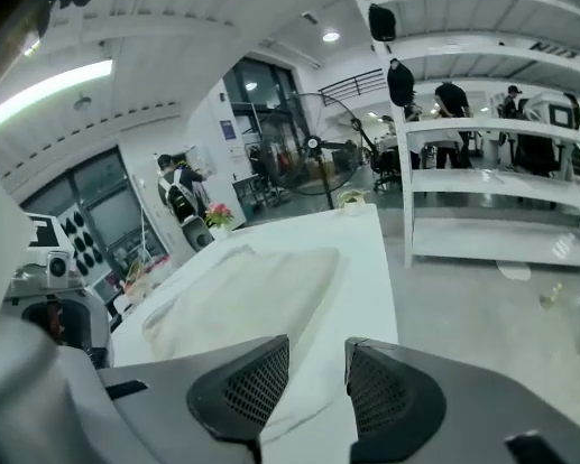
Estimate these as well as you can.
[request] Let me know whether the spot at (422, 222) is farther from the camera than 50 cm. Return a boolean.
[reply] True
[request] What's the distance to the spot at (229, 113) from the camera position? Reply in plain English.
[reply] 349.6 cm.
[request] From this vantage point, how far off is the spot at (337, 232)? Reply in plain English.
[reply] Roughly 41.1 cm.
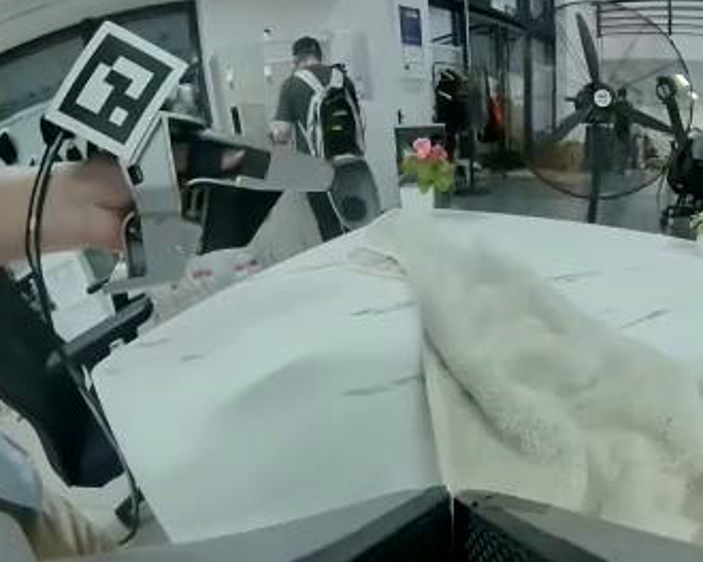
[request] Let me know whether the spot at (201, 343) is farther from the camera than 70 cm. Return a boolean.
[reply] False
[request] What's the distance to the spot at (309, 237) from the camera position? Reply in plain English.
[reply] 299.3 cm.
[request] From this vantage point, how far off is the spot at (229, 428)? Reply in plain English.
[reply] Roughly 23.4 cm.
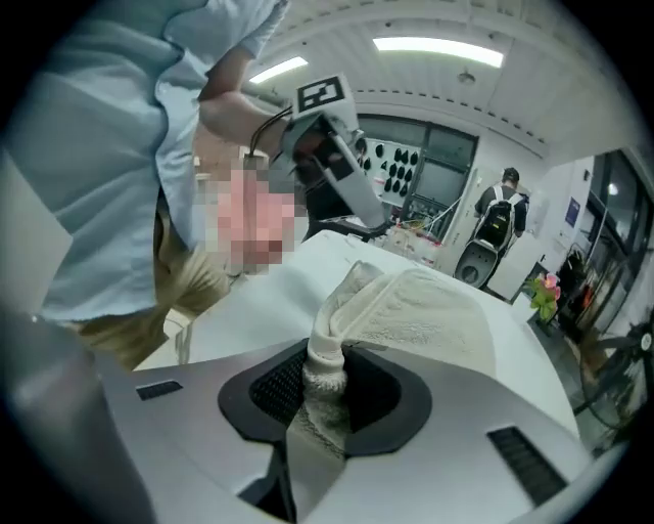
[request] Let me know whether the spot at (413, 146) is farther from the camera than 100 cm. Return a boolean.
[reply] True
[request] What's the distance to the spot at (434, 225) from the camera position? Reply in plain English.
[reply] 248.9 cm.
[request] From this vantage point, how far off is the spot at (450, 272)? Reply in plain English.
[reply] Roughly 209.6 cm.
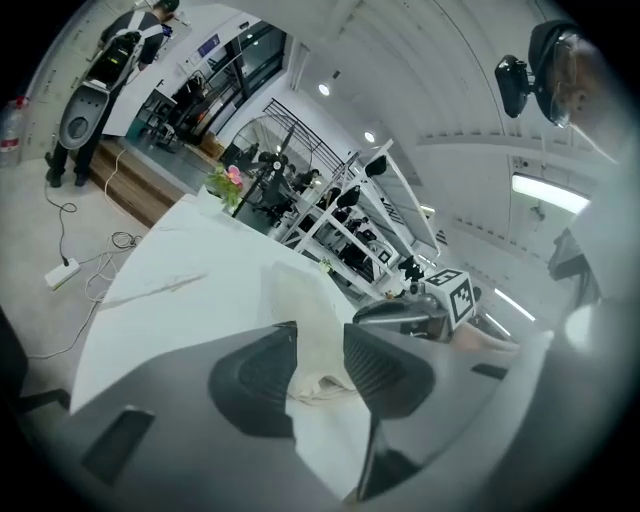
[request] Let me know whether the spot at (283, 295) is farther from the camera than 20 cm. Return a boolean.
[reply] True
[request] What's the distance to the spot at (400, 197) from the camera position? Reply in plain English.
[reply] 176.8 cm.
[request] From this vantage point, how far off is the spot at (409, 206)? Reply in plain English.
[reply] Roughly 176.1 cm.
